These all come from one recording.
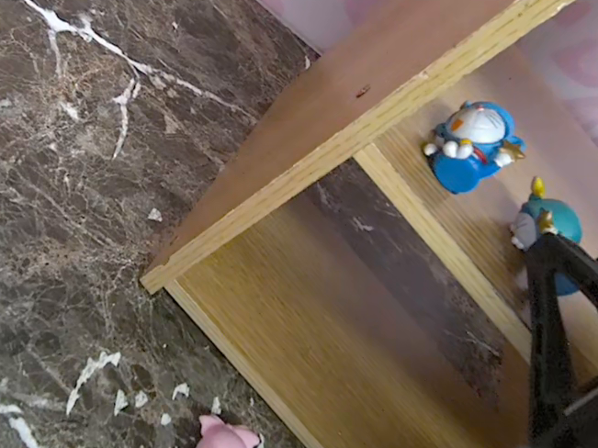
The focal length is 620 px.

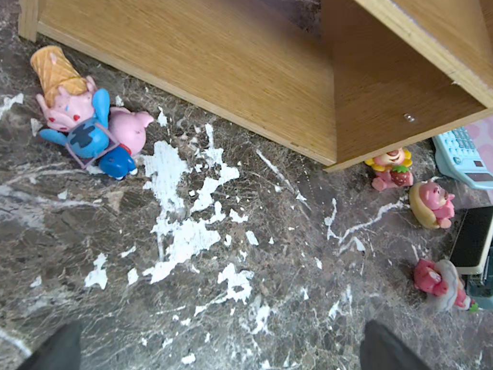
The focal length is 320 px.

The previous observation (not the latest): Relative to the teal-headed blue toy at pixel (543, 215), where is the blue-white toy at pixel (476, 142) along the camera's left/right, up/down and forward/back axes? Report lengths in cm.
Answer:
left: 3.1 cm; up: 3.1 cm; back: 0.1 cm
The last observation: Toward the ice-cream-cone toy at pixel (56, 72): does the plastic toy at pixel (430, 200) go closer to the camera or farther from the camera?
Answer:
closer
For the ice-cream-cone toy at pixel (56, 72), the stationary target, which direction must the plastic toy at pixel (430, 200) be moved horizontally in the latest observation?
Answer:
left
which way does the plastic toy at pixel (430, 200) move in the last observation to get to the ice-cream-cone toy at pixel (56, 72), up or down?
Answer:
up
